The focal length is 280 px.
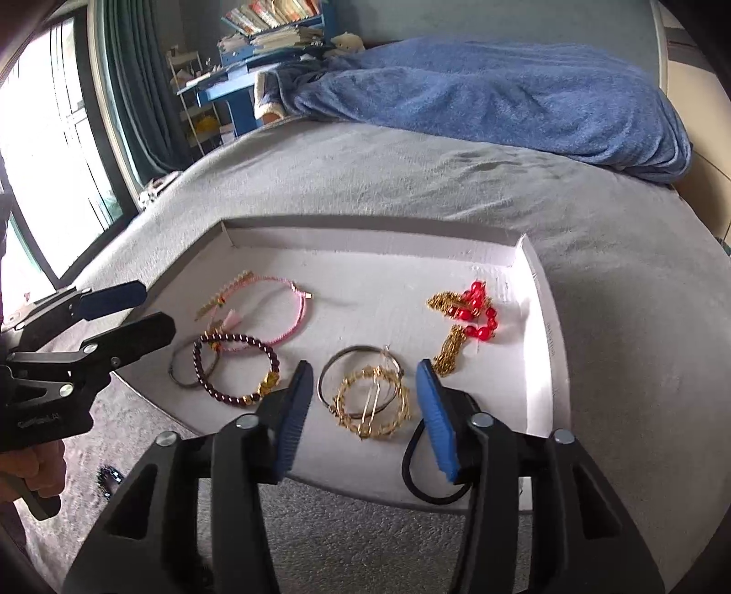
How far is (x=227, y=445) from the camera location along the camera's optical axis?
2.48 inches

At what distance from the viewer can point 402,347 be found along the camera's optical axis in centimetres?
17.2

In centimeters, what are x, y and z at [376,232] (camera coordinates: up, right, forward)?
(5.5, 1.2, 22.8)

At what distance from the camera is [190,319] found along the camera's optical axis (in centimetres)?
20.9

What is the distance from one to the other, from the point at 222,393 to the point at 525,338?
200mm

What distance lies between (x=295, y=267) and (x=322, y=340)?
0.086 metres

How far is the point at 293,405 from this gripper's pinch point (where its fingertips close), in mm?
47

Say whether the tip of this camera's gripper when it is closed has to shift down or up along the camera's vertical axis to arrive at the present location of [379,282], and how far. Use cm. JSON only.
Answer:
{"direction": "up", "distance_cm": 5.0}

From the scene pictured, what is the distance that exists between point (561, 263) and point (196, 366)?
32.1 cm

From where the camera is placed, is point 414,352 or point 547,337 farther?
point 414,352

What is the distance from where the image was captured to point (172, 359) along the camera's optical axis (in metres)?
0.180

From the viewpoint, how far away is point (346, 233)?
0.773 feet

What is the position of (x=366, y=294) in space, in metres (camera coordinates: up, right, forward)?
(0.004, 0.003, 0.208)

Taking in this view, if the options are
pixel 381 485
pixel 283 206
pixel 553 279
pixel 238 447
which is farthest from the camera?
pixel 283 206

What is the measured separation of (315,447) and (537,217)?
0.326m

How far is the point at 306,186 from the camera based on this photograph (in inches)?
15.04

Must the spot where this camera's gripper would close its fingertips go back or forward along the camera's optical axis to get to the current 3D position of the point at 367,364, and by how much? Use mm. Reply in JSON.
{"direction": "forward", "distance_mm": 37}

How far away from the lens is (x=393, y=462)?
12.3 cm

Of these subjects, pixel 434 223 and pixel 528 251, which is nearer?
pixel 528 251

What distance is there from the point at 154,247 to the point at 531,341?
450 mm

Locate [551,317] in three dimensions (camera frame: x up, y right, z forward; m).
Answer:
(-0.010, 0.108, 0.134)

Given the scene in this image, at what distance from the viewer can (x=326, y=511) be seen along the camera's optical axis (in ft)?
0.354

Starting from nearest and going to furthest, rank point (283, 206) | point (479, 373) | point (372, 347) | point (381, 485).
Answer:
point (381, 485)
point (479, 373)
point (372, 347)
point (283, 206)

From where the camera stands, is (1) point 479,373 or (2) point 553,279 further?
(2) point 553,279

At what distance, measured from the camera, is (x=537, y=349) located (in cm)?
14.0

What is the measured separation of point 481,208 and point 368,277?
0.585 ft

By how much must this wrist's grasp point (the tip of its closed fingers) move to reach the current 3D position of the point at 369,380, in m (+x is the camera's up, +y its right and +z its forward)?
(-0.010, 0.003, 0.029)
